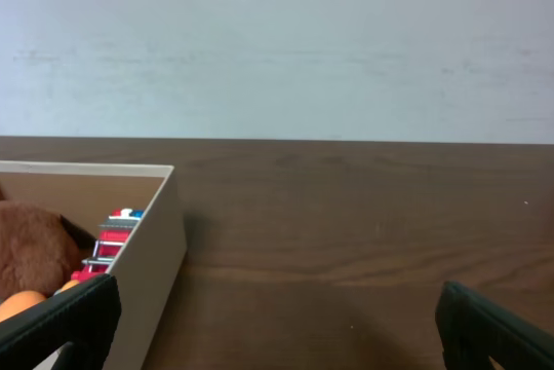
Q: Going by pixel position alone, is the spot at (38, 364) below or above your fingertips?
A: below
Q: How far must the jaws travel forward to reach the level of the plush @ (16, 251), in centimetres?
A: 13.3 cm
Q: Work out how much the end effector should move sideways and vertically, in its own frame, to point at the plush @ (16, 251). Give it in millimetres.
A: 195 mm to the left, then 79 mm down
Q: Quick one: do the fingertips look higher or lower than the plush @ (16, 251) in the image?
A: lower
